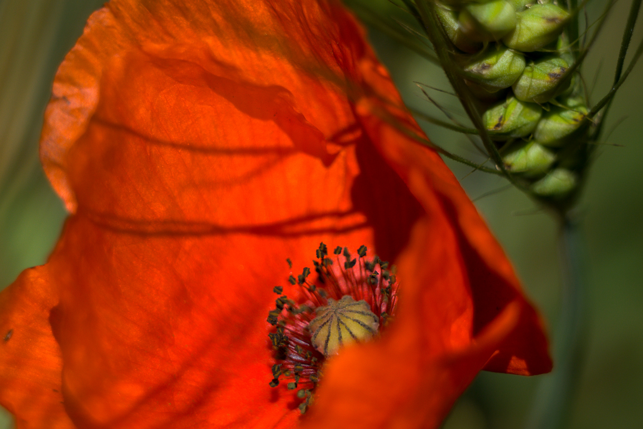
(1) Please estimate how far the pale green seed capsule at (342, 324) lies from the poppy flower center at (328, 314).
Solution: 0.3 cm
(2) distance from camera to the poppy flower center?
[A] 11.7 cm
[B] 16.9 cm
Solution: [A] 11.7 cm
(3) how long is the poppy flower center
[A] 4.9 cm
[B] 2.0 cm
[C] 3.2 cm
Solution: [B] 2.0 cm
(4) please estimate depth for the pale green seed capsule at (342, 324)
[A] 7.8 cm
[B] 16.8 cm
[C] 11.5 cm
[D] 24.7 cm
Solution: [C] 11.5 cm
